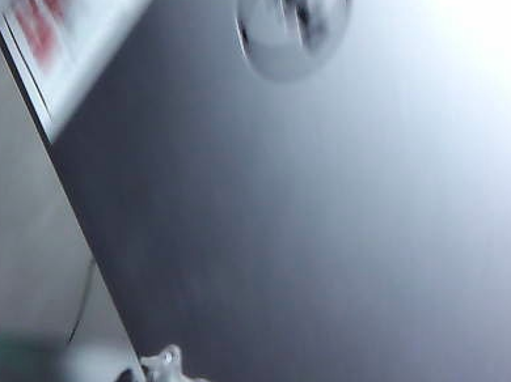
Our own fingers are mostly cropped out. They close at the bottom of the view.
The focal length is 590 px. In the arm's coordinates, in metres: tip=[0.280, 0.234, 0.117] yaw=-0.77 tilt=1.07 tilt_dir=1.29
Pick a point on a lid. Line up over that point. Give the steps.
Lid: pixel (277, 28)
Going straight down, the gripper lands at: (372, 367)
Error right in the picture ~ -0.018 m
Error up in the picture ~ 0.100 m
Picture right, in the arm's axes = (cos(yaw), sin(yaw)) = (cos(-0.77), sin(-0.77)) = (0.718, -0.696)
Picture up, in the arm's axes = (-sin(yaw), cos(yaw)) = (0.696, 0.718)
Move = error right * picture right + error up * picture up = -0.018 * (0.718, -0.696) + 0.100 * (0.696, 0.718) = (0.057, 0.084) m
Goal = tip + move = (0.280, 0.234) + (0.057, 0.084) = (0.337, 0.318) m
Length of the move = sqrt(0.057**2 + 0.084**2) = 0.102 m
Lined up to begin with (within 0.02 m)? 0.102 >= 0.02, so no
